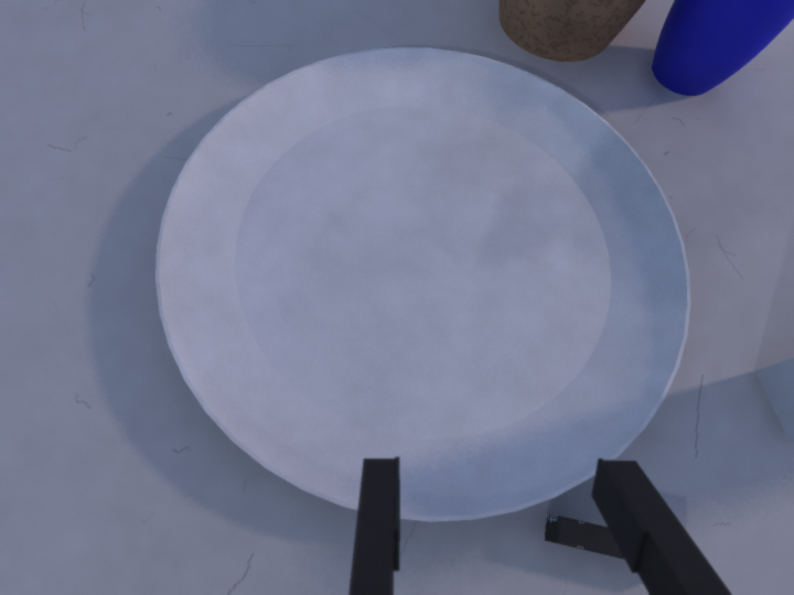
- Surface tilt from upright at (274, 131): 70°
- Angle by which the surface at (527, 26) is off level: 78°
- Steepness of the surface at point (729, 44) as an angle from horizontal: 86°
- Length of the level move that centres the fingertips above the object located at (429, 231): 11.0 centimeters
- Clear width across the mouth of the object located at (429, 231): 24.2 centimeters
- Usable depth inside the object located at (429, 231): 1.4 centimeters
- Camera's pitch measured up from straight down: 24°
